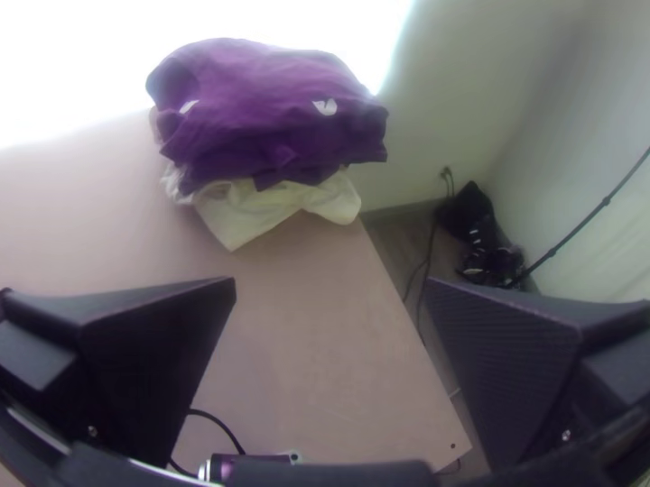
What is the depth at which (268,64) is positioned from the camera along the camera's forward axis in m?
0.388

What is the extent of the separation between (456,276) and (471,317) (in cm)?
157.2

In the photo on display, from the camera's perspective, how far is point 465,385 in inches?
3.14

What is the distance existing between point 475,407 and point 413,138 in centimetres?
119.0

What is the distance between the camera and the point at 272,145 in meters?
0.362

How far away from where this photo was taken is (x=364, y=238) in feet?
1.515

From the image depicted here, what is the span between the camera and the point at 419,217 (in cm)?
165.3

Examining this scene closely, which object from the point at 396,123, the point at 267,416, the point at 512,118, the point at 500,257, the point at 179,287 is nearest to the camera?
the point at 179,287

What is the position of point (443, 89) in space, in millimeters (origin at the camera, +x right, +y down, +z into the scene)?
(425, -539, 948)

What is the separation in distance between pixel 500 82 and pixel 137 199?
4.215 ft

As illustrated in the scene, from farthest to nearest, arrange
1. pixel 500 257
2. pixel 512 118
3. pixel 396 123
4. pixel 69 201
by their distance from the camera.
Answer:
pixel 500 257
pixel 512 118
pixel 396 123
pixel 69 201

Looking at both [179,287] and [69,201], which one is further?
[69,201]

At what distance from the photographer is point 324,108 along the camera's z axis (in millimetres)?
380

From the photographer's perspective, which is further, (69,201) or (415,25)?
(415,25)

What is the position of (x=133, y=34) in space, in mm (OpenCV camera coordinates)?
(-436, -445, 471)

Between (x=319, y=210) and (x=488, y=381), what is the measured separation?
1.279 ft

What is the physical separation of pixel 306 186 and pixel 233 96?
0.167m

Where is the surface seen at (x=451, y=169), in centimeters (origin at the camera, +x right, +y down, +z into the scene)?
(62.3, -35.5, 140.2)

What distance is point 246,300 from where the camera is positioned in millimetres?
377

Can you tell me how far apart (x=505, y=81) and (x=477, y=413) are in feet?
4.374

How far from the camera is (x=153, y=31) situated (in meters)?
0.488

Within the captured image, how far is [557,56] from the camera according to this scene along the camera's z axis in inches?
35.47
